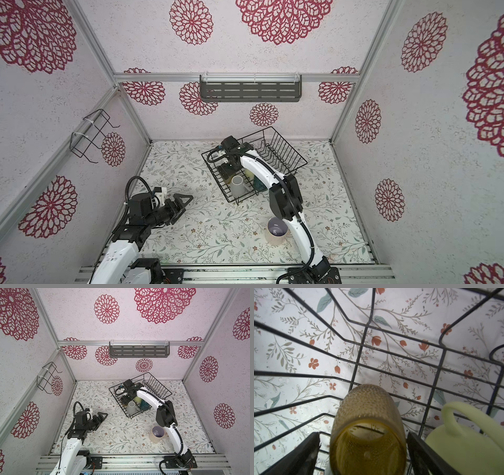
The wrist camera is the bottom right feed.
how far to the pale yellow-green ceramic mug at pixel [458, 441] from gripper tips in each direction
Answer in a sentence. Relative to the gripper's fingertips, the pale yellow-green ceramic mug at pixel [458, 441] is positioned 10.4 cm to the right, 2.2 cm down and 1.0 cm forward.
